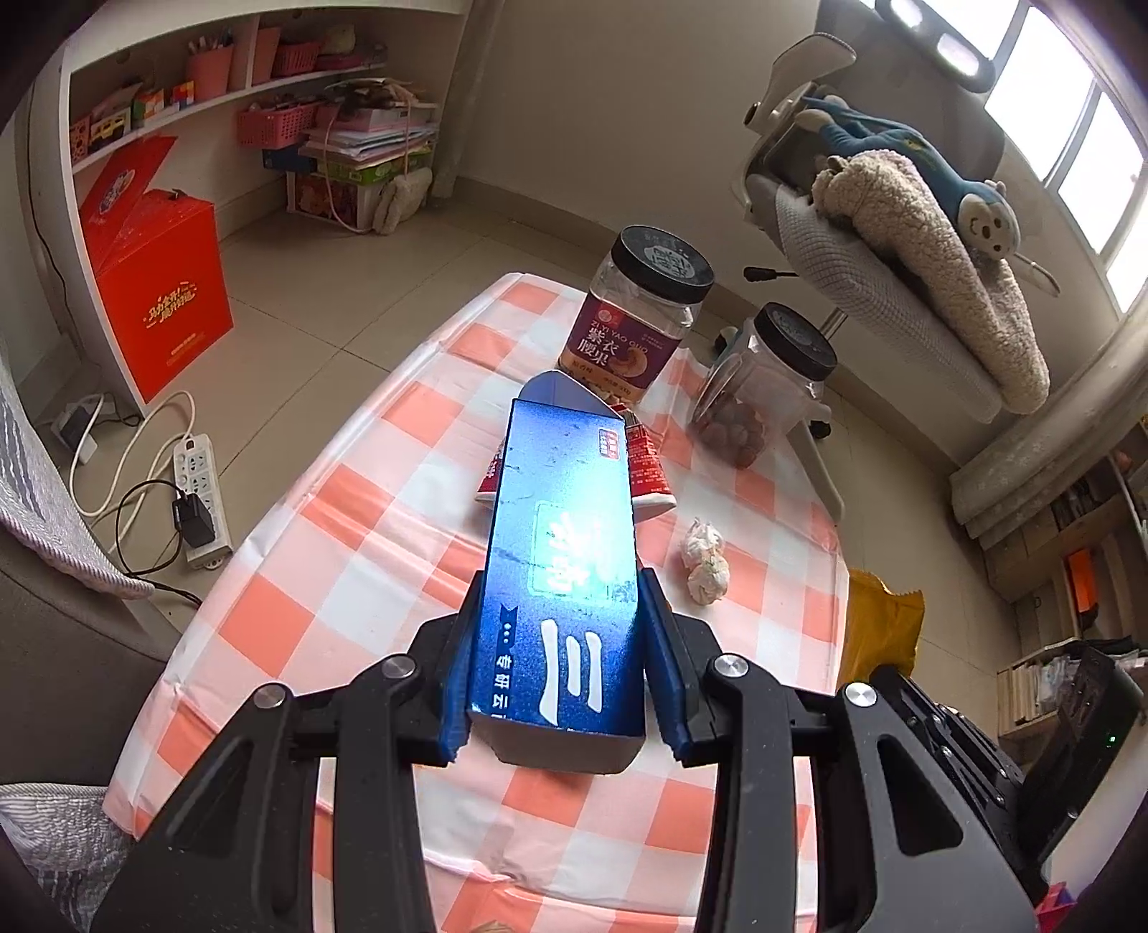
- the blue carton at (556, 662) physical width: 3.9 cm
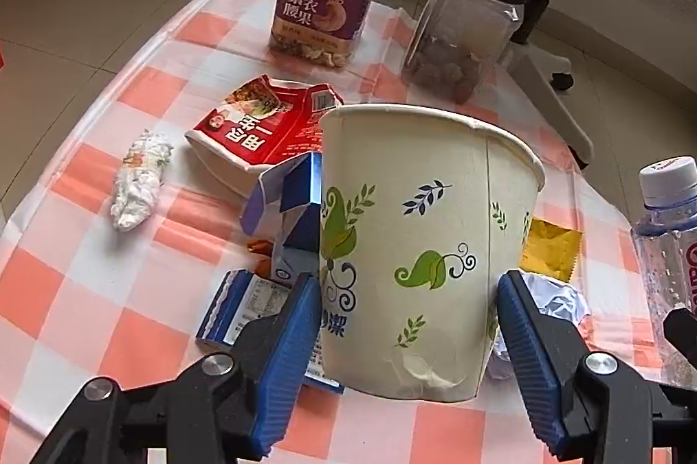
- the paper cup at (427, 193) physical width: 5.7 cm
